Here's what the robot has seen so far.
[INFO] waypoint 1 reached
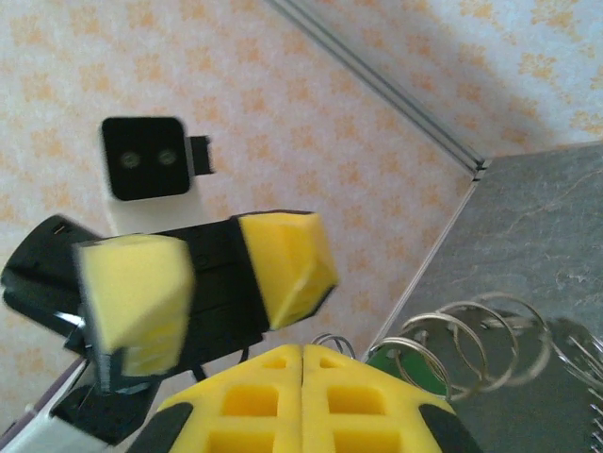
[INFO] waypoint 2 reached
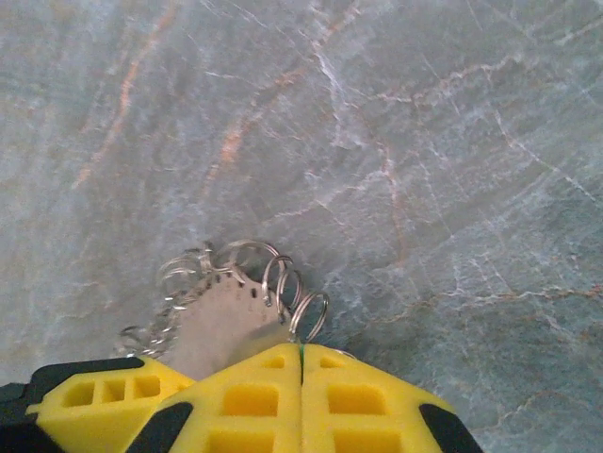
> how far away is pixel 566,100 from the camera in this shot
approx. 10.0 centimetres
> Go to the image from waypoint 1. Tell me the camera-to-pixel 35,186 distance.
approx. 64.9 centimetres
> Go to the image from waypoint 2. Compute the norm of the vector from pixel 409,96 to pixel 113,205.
approx. 21.2 centimetres
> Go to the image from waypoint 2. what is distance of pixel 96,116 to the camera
approx. 26.9 centimetres
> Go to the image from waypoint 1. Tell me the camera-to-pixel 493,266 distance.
approx. 58.9 centimetres
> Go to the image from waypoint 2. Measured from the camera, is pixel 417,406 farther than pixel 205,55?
no
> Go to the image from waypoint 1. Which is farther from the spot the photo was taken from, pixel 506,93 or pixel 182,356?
pixel 506,93
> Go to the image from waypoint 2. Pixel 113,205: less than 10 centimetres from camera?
no
